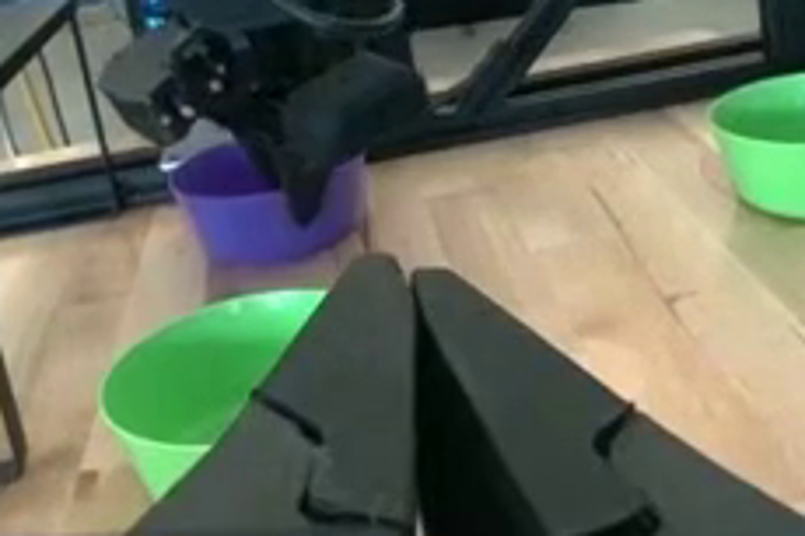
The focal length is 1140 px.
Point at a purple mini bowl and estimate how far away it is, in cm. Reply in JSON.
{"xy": [232, 204], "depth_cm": 61.9}
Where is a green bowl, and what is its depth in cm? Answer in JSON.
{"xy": [187, 373], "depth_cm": 46.7}
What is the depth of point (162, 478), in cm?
39.7
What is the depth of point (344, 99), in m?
0.505
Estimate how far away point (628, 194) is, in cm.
61.8
